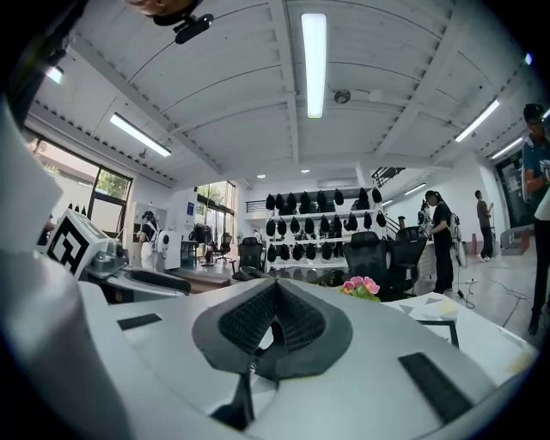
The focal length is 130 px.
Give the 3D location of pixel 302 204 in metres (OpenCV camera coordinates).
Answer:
(0.453, -0.177, 2.129)

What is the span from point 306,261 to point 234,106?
2.636 m

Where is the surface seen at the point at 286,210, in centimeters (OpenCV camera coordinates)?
(19.1, -9.6, 224.8)

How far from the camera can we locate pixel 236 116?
1.724 metres

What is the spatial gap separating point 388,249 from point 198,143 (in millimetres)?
3594

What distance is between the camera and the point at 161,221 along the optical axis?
2.982m

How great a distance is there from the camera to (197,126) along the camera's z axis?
5.850 feet

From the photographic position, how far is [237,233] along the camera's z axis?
6668 mm

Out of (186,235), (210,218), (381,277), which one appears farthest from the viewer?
(210,218)

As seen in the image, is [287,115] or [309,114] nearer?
[309,114]

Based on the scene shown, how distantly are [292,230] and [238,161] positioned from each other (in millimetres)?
2192

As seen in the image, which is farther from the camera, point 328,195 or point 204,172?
point 204,172

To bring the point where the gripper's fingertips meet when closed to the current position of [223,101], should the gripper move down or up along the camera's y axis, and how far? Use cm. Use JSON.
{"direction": "up", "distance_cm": 166.6}

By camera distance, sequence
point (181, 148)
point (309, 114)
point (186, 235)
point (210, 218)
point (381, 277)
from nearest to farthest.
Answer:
point (381, 277) < point (309, 114) < point (181, 148) < point (186, 235) < point (210, 218)

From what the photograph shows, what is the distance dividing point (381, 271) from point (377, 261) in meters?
0.117

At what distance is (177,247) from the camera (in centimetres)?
337.6

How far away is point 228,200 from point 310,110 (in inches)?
223.65

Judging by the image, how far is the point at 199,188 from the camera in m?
4.995

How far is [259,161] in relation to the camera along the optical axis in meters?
3.077

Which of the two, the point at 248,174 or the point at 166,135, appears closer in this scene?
the point at 166,135

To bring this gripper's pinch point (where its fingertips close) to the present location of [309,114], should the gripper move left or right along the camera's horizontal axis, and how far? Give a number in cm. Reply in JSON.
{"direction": "right", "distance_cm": 43.9}

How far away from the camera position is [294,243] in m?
2.015

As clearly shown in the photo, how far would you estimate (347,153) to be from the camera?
104.26 inches

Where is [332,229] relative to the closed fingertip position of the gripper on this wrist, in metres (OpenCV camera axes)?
(0.891, 0.171, 1.830)

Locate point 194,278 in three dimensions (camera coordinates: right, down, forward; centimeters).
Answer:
(-189.4, 146.2, 259.2)

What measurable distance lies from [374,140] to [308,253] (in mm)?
2670

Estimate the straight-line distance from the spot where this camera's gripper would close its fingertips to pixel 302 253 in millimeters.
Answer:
1986
